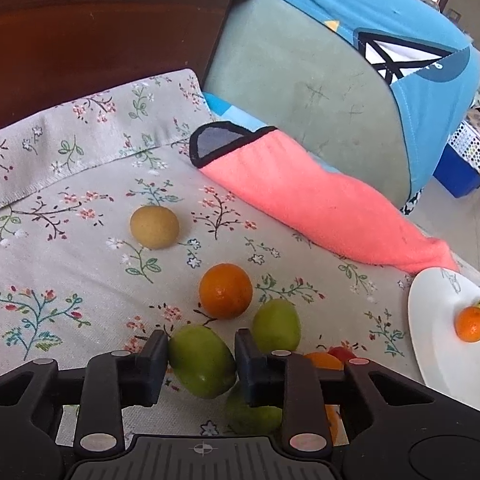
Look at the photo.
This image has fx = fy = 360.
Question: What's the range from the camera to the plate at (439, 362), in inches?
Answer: 8.9in

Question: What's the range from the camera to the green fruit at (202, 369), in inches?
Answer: 5.3in

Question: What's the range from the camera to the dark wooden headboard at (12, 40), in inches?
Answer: 7.4in

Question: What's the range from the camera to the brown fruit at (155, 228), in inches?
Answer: 8.4in

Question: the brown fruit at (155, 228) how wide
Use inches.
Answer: 1.3in

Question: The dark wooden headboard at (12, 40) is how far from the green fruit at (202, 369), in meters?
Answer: 0.237m

